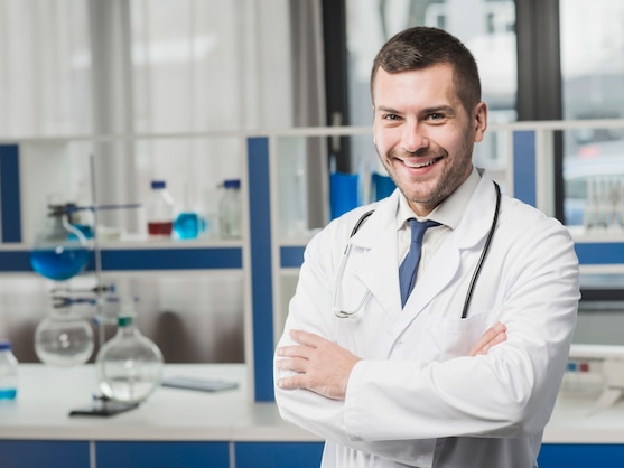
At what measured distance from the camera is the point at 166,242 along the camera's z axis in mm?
3003

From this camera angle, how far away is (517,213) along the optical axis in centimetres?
158

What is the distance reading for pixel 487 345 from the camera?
147 centimetres

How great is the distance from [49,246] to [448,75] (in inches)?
70.1

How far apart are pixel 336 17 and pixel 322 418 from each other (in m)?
3.61

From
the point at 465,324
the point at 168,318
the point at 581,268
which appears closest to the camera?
the point at 465,324

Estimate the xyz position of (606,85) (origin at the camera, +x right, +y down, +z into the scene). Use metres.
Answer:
(1.35, -0.68, 4.72)

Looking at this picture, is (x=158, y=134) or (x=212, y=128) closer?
(x=158, y=134)

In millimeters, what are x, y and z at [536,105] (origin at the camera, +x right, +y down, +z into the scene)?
(1034, -592, 4767)

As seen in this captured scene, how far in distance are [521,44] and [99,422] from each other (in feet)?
9.45

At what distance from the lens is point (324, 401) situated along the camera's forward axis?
154 cm

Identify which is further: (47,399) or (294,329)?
(47,399)

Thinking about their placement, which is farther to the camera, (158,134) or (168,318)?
(168,318)

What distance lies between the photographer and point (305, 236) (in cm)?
293

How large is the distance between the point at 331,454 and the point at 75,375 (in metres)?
1.91

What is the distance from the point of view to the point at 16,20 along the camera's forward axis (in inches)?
200

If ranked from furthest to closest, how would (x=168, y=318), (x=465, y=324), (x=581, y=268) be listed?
(x=168, y=318), (x=581, y=268), (x=465, y=324)

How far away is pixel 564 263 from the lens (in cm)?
150

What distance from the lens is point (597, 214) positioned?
284cm

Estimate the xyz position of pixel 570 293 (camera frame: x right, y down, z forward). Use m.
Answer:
(0.38, 0.09, 1.50)

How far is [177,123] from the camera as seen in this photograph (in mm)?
4964

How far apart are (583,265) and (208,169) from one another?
8.18 feet

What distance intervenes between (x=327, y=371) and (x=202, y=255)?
4.87ft
